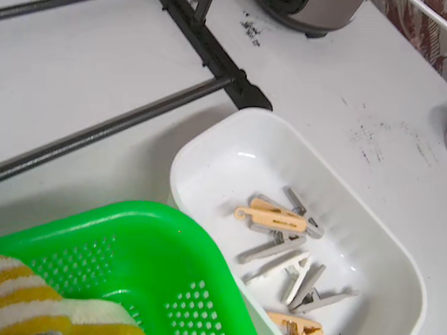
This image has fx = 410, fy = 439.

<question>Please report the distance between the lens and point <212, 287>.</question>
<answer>Approximately 304 millimeters.</answer>
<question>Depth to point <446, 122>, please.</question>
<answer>About 646 millimeters.</answer>
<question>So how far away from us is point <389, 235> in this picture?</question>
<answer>About 418 millimeters.</answer>
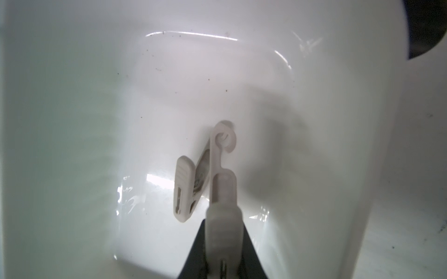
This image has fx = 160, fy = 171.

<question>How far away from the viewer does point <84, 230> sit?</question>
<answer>Approximately 115 millimeters.</answer>
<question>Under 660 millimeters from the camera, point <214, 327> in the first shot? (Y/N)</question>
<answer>Y</answer>
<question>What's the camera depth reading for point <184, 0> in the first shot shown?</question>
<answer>It's about 547 millimeters away.</answer>
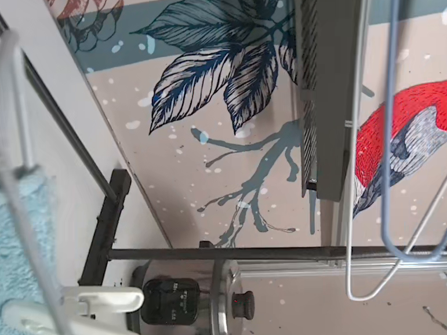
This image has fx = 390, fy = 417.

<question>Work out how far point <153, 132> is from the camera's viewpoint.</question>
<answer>About 762 millimeters.</answer>
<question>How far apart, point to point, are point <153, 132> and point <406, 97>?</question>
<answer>That's roughly 457 millimeters.</answer>
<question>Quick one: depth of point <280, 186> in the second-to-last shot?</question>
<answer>Estimated at 124 millimeters.</answer>
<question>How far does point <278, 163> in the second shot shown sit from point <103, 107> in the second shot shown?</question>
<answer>I get 135 millimeters.</answer>
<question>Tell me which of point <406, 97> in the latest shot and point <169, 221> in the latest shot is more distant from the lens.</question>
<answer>My answer is point <169, 221> in the latest shot.</answer>
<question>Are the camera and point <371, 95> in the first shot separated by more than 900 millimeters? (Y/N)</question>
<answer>N</answer>
